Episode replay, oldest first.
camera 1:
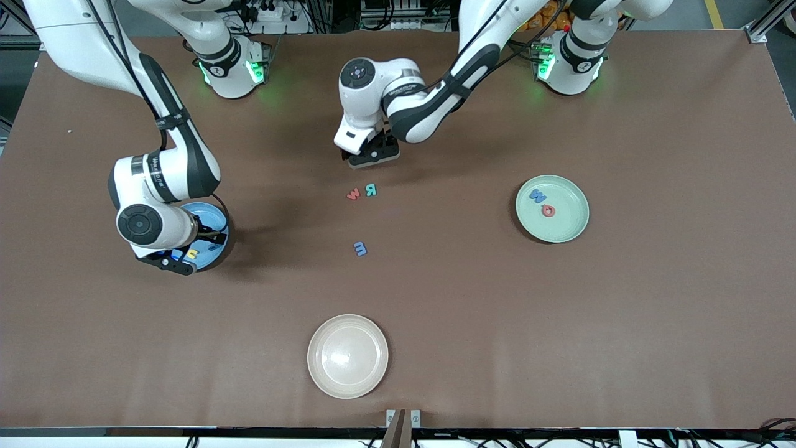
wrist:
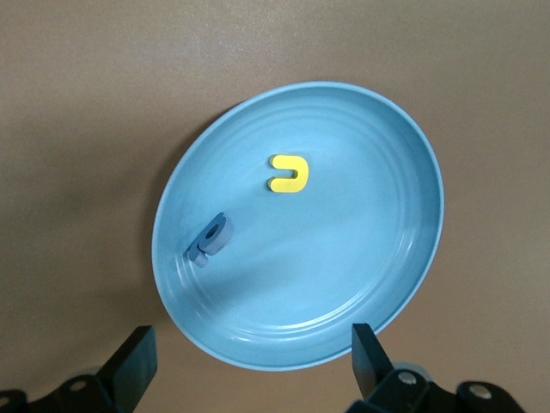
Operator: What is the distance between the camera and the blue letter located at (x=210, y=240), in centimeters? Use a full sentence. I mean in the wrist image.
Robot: The depth of the blue letter located at (x=210, y=240) is 19.5 centimetres.
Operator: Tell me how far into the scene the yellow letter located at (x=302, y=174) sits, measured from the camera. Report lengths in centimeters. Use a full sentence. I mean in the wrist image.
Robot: The yellow letter located at (x=302, y=174) is at a depth of 21.0 centimetres.
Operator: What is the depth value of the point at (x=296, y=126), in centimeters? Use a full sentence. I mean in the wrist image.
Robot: From where the picture was taken, the point at (x=296, y=126) is about 20.3 centimetres away.
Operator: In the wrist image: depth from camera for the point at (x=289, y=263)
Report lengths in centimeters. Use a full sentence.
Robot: Measured from the camera, the point at (x=289, y=263) is 23.5 centimetres away.
